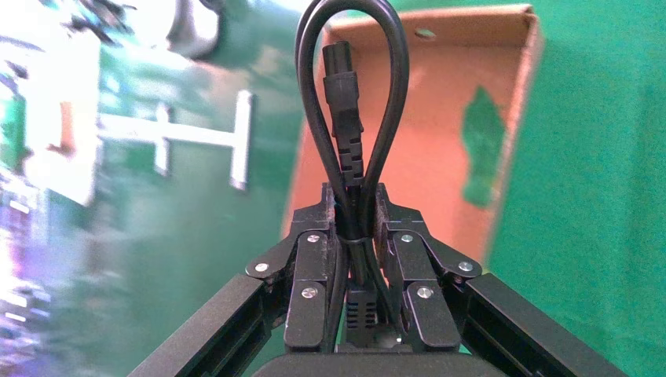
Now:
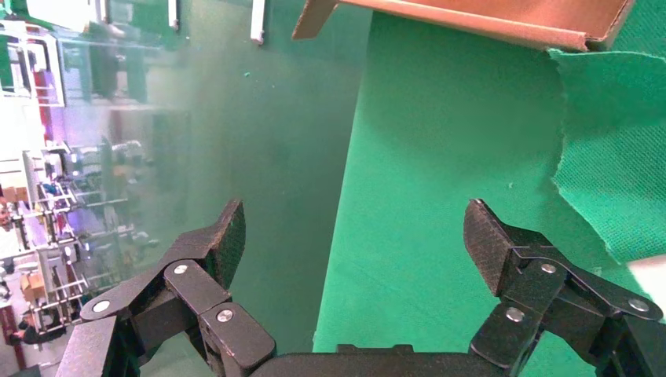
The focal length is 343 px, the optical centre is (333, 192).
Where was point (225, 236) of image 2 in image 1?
on the gripper
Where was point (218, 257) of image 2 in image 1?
on the gripper
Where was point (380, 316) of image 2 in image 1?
out of view
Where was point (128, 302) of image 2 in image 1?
on the gripper
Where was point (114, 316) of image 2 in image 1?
on the gripper
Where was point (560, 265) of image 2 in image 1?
on the gripper
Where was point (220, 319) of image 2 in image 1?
on the gripper
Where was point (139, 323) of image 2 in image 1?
on the gripper
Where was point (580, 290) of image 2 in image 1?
on the gripper
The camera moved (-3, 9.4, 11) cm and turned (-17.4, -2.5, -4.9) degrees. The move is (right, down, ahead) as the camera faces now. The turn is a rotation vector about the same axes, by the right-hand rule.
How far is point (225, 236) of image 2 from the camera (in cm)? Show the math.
Same point in image 1: it moves with the camera, so can't triangulate
Depth by eye ≈ 13.0 cm
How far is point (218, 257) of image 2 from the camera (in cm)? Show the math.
Same point in image 1: it moves with the camera, so can't triangulate
Depth by eye ≈ 12.1 cm
